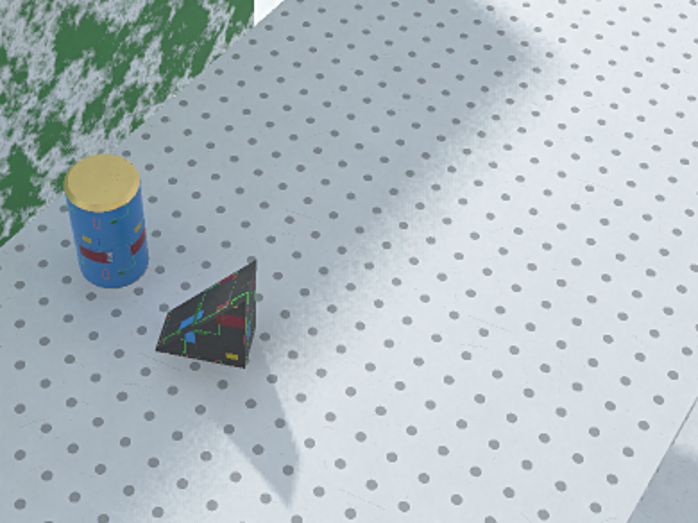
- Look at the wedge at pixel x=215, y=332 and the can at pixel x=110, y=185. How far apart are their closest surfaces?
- 0.044 m
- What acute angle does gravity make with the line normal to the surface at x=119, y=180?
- 0 degrees
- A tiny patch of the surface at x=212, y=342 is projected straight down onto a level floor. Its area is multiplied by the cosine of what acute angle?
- 90 degrees
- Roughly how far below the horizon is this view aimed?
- 53 degrees
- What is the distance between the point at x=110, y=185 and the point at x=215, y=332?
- 0.155 m
